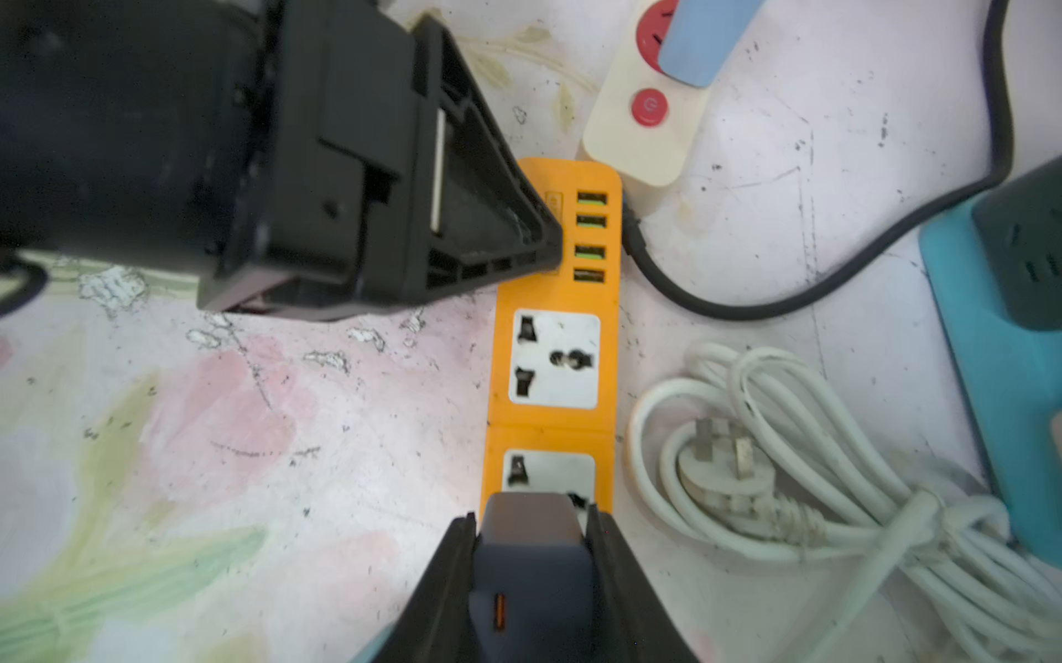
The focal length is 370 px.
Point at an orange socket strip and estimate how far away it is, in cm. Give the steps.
Pixel: (581, 189)
Opposite edges: (550, 451), (571, 161)
Apparent size = sqrt((571 - 550)**2 + (451 - 161)**2) = 291 px
Real size ~ 10.9 cm
Depth = focal length * real size / apparent size = 370 * 10.9 / 291 = 13.9 cm
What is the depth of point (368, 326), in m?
0.171
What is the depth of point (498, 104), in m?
0.192
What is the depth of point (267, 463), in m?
0.161
